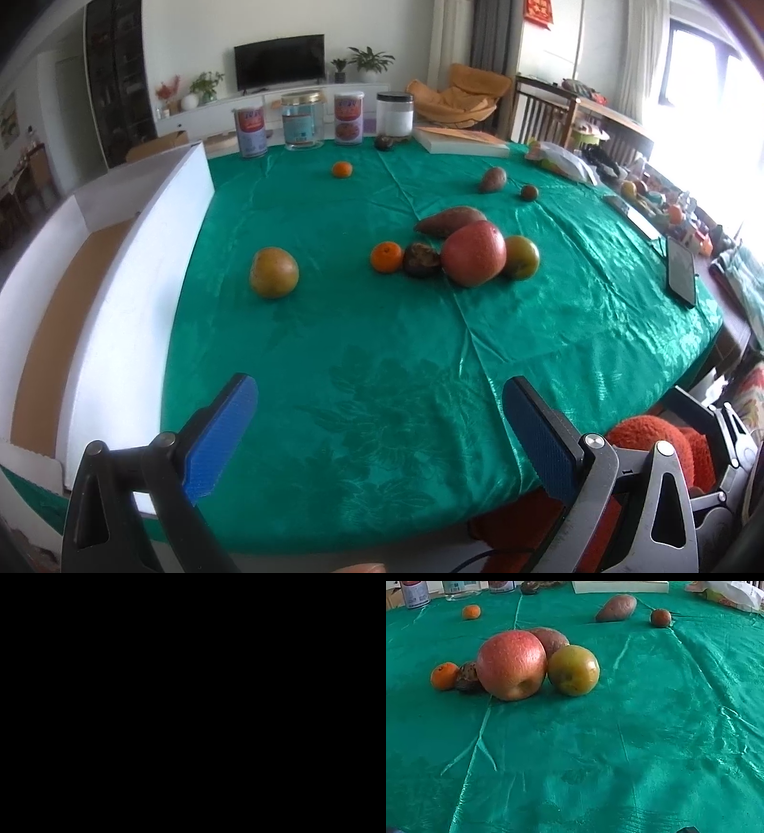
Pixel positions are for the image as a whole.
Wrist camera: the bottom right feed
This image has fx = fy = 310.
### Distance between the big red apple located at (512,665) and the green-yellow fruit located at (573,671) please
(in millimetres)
55 millimetres

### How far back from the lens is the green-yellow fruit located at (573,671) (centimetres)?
27 centimetres

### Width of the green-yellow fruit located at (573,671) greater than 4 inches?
no

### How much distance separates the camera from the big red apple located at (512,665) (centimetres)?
27 centimetres

